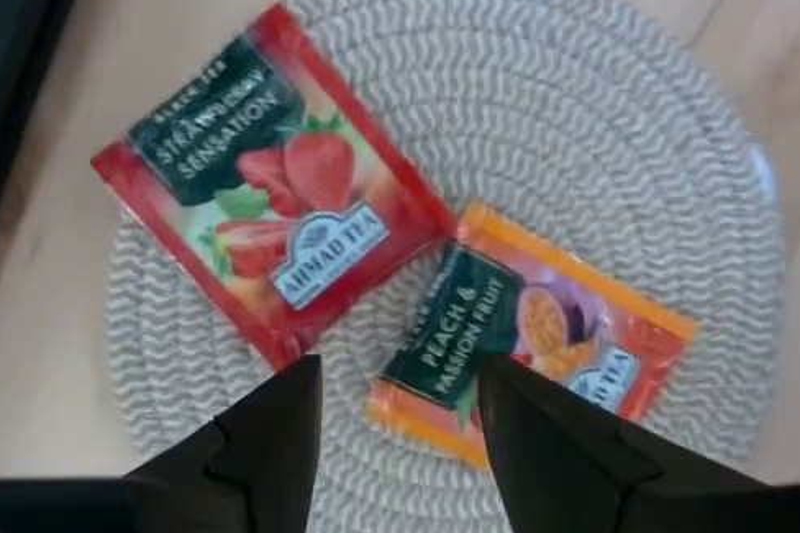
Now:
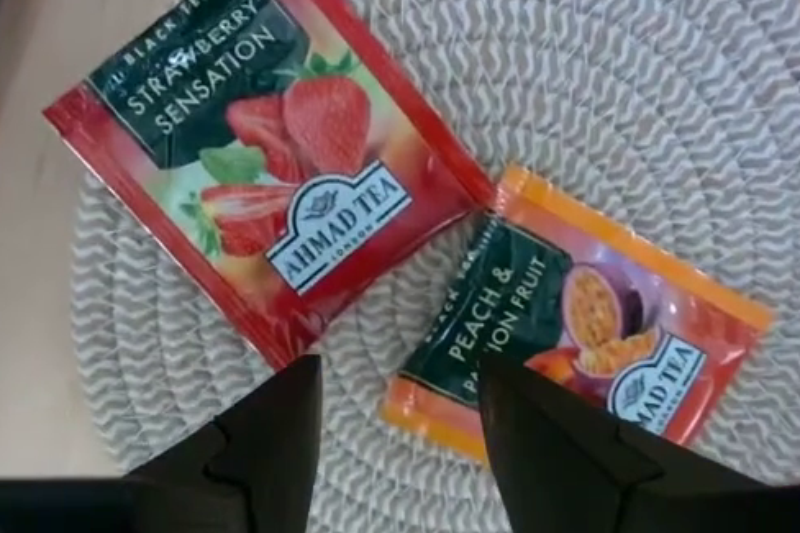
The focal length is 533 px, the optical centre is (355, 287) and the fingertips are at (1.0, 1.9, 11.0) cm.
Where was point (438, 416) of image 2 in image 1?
[415, 414]
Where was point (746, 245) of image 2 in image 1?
[672, 268]
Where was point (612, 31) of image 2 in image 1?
[553, 95]
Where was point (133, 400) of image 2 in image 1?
[156, 401]
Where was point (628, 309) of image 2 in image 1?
[572, 322]
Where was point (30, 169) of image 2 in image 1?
[75, 207]
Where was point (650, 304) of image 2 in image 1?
[590, 318]
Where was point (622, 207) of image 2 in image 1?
[566, 237]
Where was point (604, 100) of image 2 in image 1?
[548, 150]
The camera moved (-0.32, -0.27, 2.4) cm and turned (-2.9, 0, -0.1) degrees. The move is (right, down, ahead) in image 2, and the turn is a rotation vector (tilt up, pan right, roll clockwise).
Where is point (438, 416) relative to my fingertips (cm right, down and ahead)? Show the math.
Same point in image 1: (415, 414)
Lens distortion: small
Without the rotation = (415, 414) rotated by (2.9, 0, 0.1) degrees = (414, 386)
Disparity in y = 386 - 416 = -30 px
Pixels from centre = 386 - 287 = 99 px
Depth = (focal length * move down - pixels from centre * move ahead) / disparity = (533 * (-0.27) - 99 * 2.4) / (-30) = (-143.91 - 237.6) / (-30) = -381.51 / (-30) = 12.7 cm
Right of the camera = (x - centre x) * depth / focal length = (438 - 355) * 12.7 / 533 = 2.0 cm
Down from the camera = (y - centre y) * depth / focal length = (416 - 287) * 12.7 / 533 = 3.1 cm
Offset = (right, down, depth) - fingertips = (2.0, 3.1, 12.7) - (1.0, 1.9, 11.0) = (1.0, 1.2, 1.7) cm
Is that point where the fingertips would close? maybe
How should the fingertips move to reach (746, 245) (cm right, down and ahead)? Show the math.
Same point in image 1: (672, 268)
Lens distortion: small
Without the rotation = (672, 268) rotated by (2.9, 0, 0.1) degrees = (673, 241)
Disparity in x = 673 - 746 = -73 px
Pixels from centre = 673 - 355 = 318 px
Depth = (focal length * move right - pixels from centre * move ahead) / disparity = (533 * (-0.32) - 318 * 2.4) / (-73) = (-170.56 - 763.2) / (-73) = -933.76 / (-73) = 12.8 cm
Right of the camera = (x - centre x) * depth / focal length = (746 - 355) * 12.8 / 533 = 9.4 cm
Down from the camera = (y - centre y) * depth / focal length = (245 - 287) * 12.8 / 533 = -1.0 cm
Offset = (right, down, depth) - fingertips = (9.4, -1.0, 12.8) - (1.0, 1.9, 11.0) = (8.4, -2.9, 1.8) cm
Is that point where the fingertips would close? no
